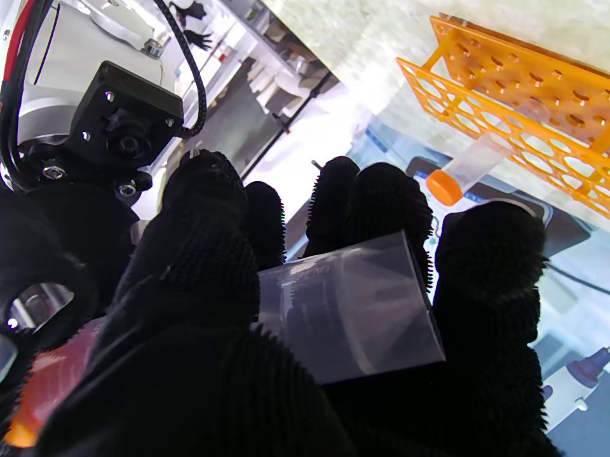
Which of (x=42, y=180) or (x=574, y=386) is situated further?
(x=574, y=386)

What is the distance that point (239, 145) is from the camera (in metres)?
1.738

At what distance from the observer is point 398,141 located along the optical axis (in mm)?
992

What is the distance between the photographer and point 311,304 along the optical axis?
99 millimetres

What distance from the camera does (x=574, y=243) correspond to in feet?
2.024

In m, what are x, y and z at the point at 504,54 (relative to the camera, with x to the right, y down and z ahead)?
(0.163, -0.142, 0.281)

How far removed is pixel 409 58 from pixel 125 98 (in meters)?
0.388

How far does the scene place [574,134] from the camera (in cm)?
30.4

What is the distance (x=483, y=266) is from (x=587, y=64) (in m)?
0.233

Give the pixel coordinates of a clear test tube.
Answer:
(346, 310)

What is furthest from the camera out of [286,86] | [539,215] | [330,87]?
[286,86]

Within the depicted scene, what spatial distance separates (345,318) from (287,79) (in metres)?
1.867

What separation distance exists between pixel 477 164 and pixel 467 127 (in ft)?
0.198

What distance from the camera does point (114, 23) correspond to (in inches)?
8.48

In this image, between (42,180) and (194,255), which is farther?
(42,180)

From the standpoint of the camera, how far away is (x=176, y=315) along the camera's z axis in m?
0.065

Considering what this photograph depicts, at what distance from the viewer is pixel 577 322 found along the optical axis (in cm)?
56.0

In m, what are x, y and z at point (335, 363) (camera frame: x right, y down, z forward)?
(0.008, 0.036, 0.093)
